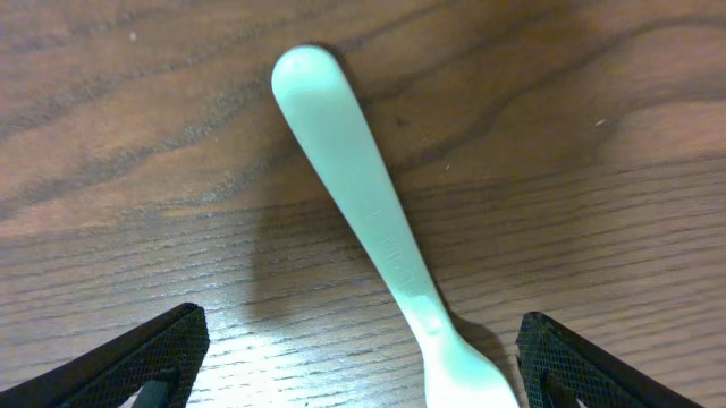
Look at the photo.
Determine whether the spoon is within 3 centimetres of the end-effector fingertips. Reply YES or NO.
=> NO
